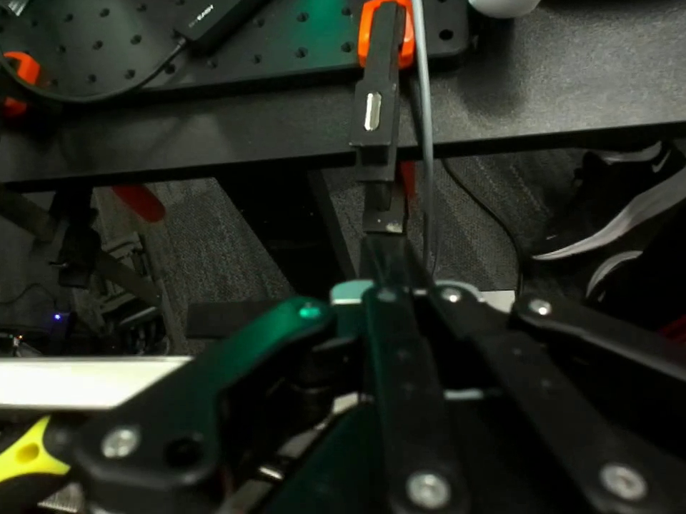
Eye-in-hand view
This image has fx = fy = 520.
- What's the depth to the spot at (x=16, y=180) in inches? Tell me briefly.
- 11.9 inches, roughly.
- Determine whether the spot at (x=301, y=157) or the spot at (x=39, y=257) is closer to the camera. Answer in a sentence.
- The closer one is the spot at (x=301, y=157).
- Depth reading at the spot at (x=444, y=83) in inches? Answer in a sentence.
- It's about 10.9 inches away.
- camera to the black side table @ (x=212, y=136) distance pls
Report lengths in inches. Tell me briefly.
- Estimated at 11.5 inches.
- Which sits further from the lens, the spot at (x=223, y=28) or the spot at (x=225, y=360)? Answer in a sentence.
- The spot at (x=223, y=28) lies farther out.
